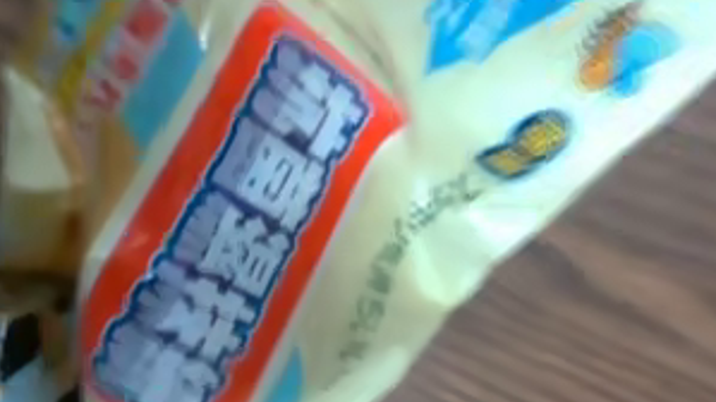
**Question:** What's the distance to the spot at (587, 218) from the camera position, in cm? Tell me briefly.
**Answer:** The depth of the spot at (587, 218) is 20.4 cm.

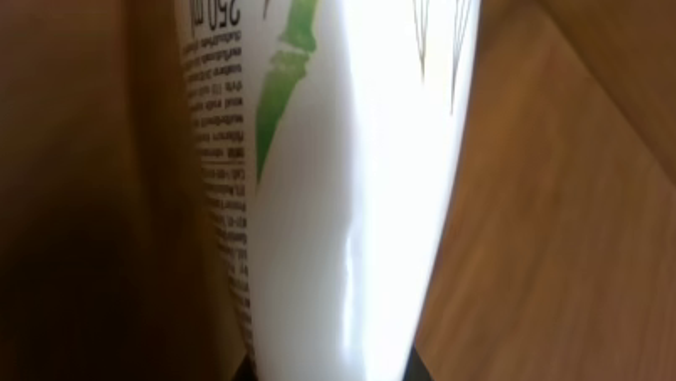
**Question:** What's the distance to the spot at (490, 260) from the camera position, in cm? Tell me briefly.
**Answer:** The depth of the spot at (490, 260) is 21.6 cm.

